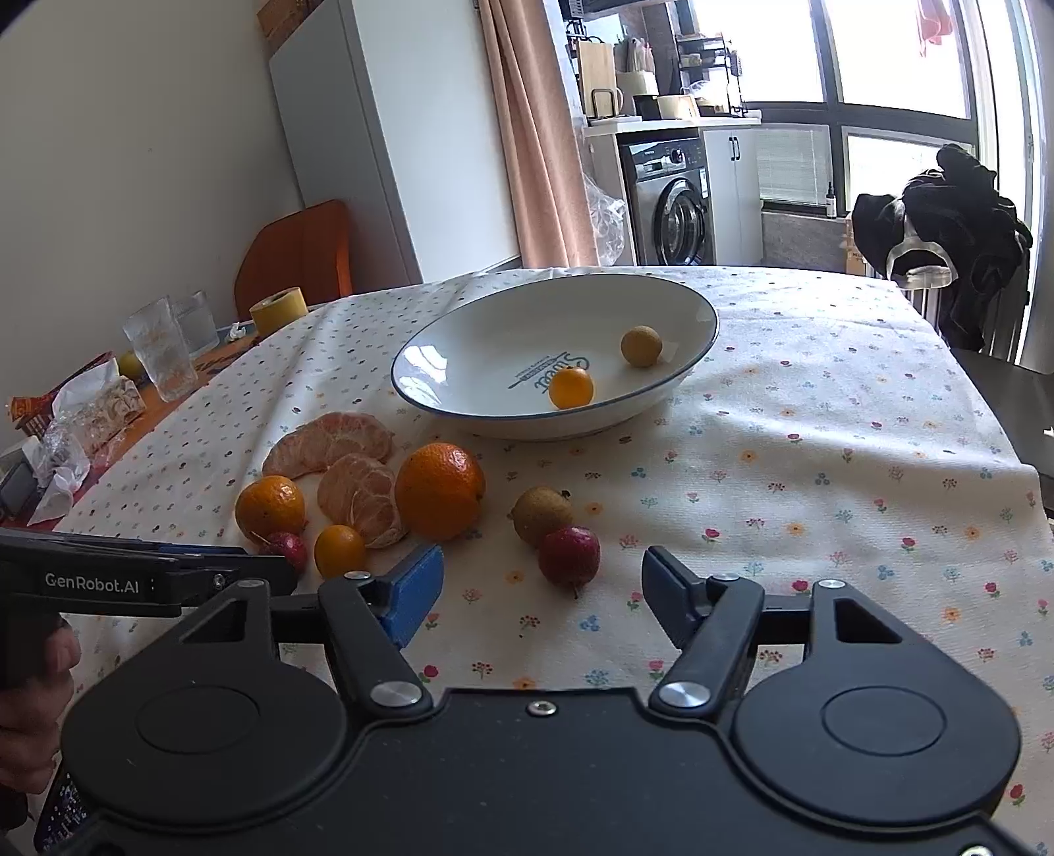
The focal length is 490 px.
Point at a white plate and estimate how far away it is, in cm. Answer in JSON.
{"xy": [481, 367], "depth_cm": 34.9}
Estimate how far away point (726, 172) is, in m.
1.984
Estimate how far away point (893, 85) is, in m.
1.474
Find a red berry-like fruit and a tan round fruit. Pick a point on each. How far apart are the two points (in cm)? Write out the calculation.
Red berry-like fruit: at (568, 554), depth ≈ 17.8 cm
Tan round fruit: at (539, 512), depth ≈ 19.8 cm
Offset across the image ≈ 1.7 cm
Depth offset = 19.8 − 17.8 = 2.0 cm
Distance = √(offset across the image² + depth offset²) = √(1.7² + 2.0²) = 2.6 cm
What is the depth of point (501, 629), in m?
0.176
